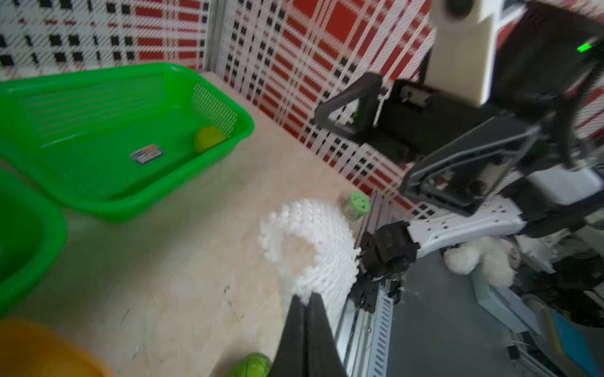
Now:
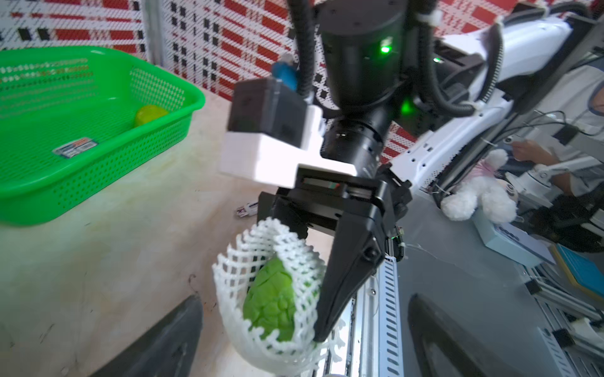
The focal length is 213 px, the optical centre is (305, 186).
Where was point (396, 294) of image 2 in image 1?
[388, 335]
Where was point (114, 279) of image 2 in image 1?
[170, 280]
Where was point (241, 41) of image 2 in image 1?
[291, 68]
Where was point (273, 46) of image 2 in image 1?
[318, 79]
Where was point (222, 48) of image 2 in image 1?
[271, 69]
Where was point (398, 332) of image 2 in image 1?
[384, 370]
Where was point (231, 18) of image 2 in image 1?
[285, 47]
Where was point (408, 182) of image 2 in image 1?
[417, 244]
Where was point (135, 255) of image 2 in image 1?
[186, 261]
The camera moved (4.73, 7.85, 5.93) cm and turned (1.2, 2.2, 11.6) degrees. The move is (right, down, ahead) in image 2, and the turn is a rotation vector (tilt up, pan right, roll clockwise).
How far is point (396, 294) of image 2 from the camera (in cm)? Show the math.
Match in image 1: (388, 335)
Lens distortion: small, but non-square pixels can throw off triangulation
Depth by eye ≈ 39.1 cm
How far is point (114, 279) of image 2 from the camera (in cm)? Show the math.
Match in image 1: (170, 280)
Lens distortion: small
With the camera's turn undone = (170, 280) rotated by (-1.2, -2.2, -11.6) degrees = (180, 315)
Parallax in x = 180 − 114 = 66 px
Pixels from centre = 180 − 305 = -125 px
Depth = (focal length × move right − pixels from centre × move ahead) ÷ parallax = (213 × 4.73 − (-125) × 5.93) ÷ 66 = (1007.49 − (-741.25)) ÷ 66 = 1748.74 ÷ 66 = 26.5 cm
